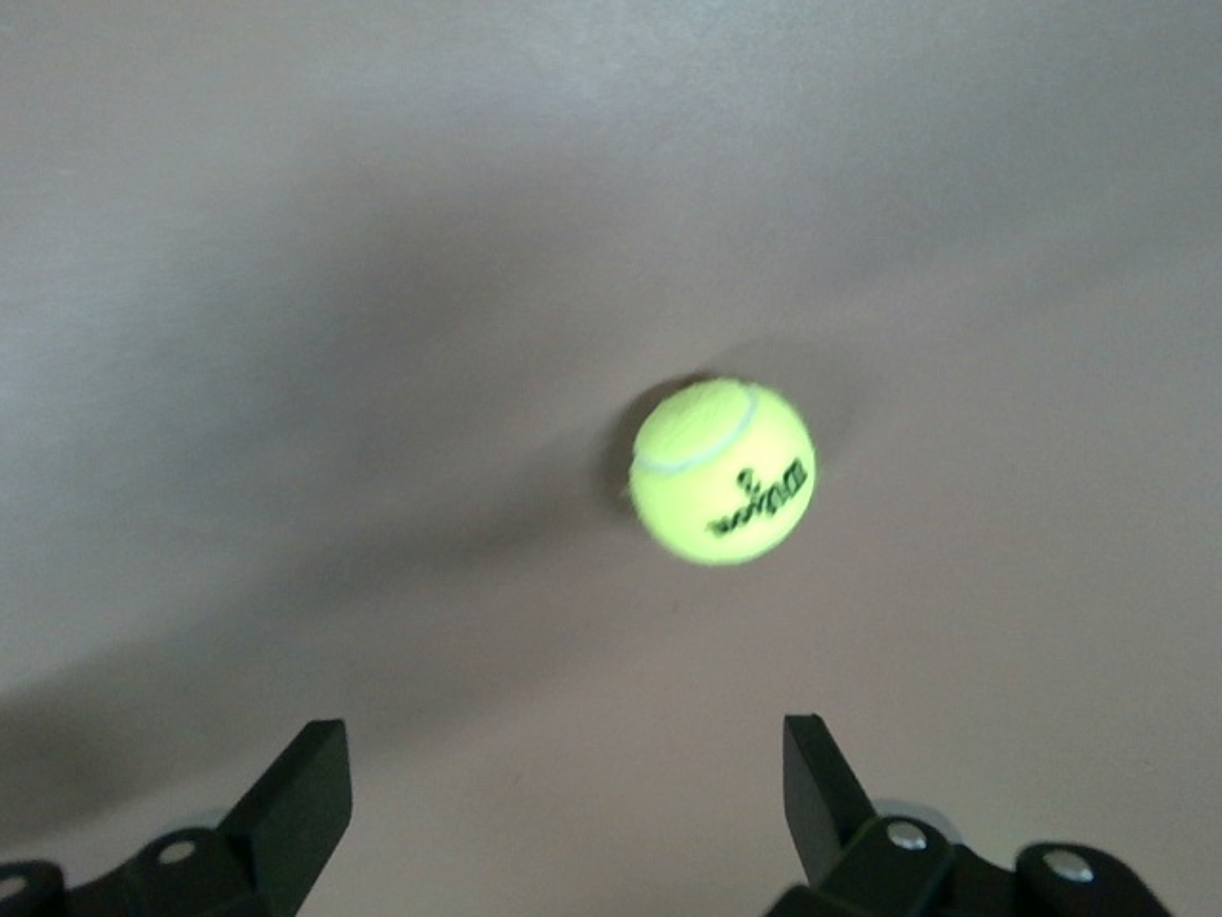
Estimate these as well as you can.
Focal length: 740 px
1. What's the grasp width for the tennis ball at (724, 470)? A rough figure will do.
The tennis ball at (724, 470) is roughly 7 cm across.
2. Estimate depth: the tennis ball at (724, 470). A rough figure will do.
The estimated depth of the tennis ball at (724, 470) from the camera is 25 cm.
